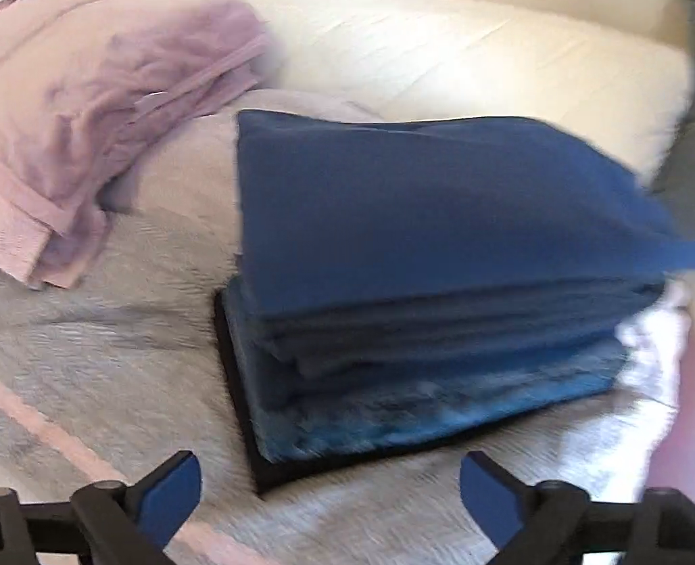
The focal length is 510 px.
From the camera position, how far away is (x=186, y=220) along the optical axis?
1.938 ft

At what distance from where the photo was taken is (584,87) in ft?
1.850

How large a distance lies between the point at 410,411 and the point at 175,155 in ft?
1.515

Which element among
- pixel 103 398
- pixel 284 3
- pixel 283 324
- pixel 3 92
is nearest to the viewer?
pixel 283 324

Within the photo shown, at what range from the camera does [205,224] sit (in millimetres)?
587

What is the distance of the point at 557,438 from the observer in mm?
358

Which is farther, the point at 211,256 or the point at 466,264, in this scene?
the point at 211,256

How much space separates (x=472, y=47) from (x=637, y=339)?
1.381ft

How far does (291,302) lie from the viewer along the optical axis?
0.264 meters

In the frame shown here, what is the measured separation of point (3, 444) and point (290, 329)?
332 millimetres

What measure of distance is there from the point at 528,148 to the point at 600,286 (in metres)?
0.132

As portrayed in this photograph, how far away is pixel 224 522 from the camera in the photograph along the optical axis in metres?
0.333

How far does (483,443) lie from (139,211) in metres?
0.485

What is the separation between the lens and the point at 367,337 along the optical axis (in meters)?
0.293

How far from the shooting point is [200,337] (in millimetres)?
480

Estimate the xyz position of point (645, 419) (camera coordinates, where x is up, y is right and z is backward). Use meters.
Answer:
(-0.116, 0.271, -0.385)

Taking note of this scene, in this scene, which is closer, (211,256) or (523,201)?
(523,201)

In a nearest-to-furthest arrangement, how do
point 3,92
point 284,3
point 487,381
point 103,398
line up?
point 487,381
point 103,398
point 3,92
point 284,3

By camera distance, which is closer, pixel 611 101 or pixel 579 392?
pixel 579 392

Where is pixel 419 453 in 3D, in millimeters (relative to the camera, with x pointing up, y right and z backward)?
(-134, 58, -381)

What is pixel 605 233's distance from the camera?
0.306 meters

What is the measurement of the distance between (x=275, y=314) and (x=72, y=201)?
0.392 meters

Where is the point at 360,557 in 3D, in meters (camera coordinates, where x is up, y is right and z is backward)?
(-0.186, 0.010, -0.308)
